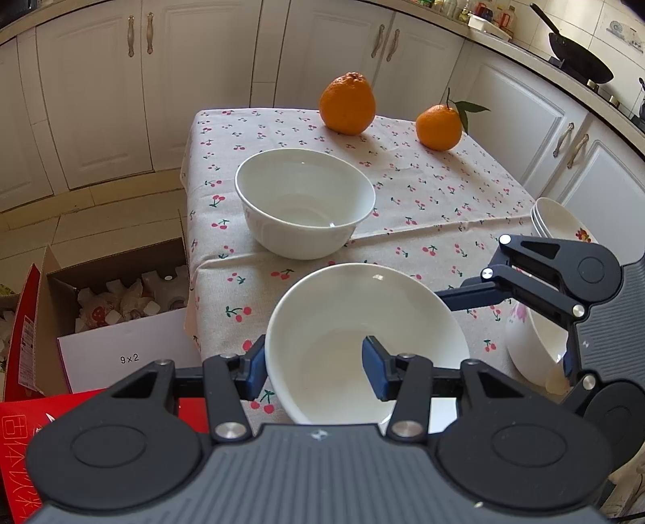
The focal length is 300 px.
In this image, is pixel (179, 345) over 80 cm away from the camera?
Answer:
No
what's the real distance pixel (362, 246) to pixel (261, 272)
Report lengths in cm. Just the number.
Answer:
9.7
What distance separates pixel (362, 246) from the camera? Report lengths in cm. Just the number.
Answer:
27.1
Guess how far pixel (366, 140) is from the lens. Report lengths in cm. Just the number.
Answer:
41.7
